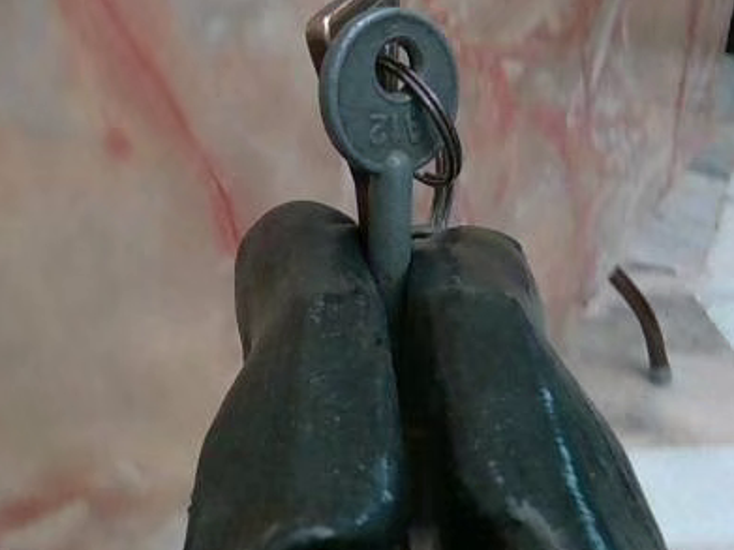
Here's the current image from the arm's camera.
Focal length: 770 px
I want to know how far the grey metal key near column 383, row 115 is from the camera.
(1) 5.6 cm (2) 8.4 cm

(2)

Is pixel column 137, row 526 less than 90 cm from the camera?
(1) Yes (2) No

(1)

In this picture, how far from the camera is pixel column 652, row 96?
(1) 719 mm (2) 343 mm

(1)

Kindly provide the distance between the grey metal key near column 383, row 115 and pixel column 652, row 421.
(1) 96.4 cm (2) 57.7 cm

(1)

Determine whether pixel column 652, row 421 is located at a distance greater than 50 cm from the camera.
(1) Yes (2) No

(1)

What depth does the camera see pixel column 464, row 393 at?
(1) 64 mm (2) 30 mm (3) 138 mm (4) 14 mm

(1)

